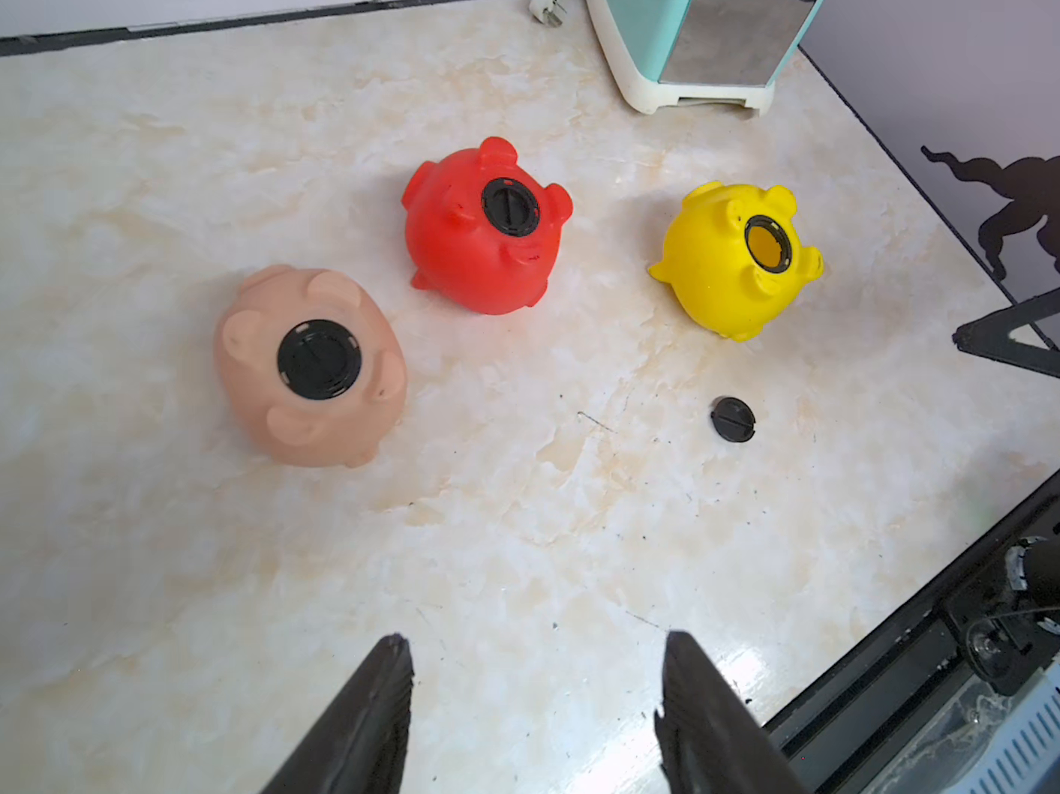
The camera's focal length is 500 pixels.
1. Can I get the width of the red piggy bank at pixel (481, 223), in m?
I'd put it at 0.117 m.
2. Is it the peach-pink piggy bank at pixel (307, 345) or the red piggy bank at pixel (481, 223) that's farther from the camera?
I think the red piggy bank.
